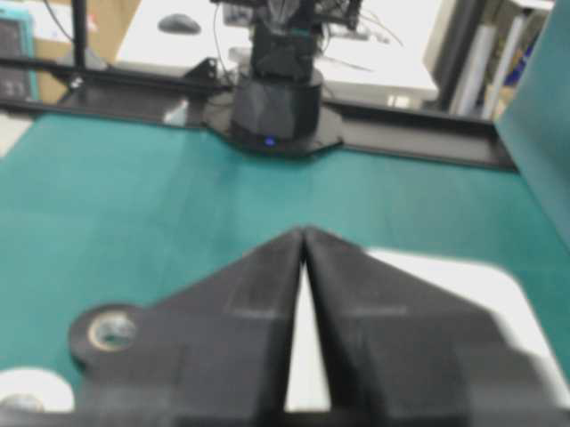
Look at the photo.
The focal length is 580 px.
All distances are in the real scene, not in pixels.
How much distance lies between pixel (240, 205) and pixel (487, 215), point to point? Somewhere around 31.9 cm.
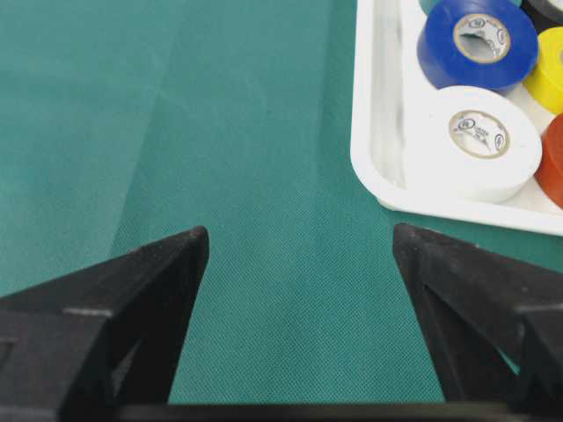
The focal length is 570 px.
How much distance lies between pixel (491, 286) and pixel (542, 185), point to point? Somewhere around 27.4 cm.
